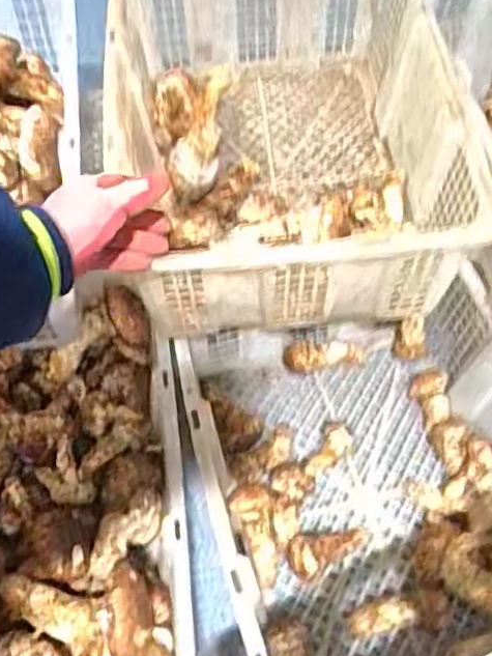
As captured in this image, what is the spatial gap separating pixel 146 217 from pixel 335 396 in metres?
0.38

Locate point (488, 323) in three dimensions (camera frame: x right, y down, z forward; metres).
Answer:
(0.267, -0.005, 0.770)

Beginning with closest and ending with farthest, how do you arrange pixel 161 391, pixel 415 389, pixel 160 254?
pixel 160 254, pixel 161 391, pixel 415 389

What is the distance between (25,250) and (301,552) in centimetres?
45.8

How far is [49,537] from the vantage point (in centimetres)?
62.9

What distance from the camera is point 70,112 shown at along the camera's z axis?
0.67 m

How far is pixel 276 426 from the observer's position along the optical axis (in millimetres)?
828

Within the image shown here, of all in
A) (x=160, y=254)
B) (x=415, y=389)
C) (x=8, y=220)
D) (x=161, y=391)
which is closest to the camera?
(x=8, y=220)

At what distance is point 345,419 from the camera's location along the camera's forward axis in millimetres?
840

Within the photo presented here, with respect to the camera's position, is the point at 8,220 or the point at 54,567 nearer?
the point at 8,220

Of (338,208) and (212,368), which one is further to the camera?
(212,368)

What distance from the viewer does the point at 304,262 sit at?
2.001 ft

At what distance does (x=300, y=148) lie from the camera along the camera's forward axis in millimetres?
882

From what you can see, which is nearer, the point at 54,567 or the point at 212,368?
the point at 54,567

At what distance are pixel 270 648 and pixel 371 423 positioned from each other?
0.930 feet

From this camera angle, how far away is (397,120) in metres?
0.85

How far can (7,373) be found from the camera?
2.460 feet

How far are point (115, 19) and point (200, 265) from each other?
341mm

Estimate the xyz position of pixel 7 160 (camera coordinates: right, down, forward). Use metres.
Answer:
(-0.248, -0.174, 0.704)

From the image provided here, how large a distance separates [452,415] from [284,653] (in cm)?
33.5

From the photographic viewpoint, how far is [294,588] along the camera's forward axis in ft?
2.44

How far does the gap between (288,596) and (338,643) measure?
0.07 meters

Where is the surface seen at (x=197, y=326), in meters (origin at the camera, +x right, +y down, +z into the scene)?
(-0.052, -0.001, 0.727)
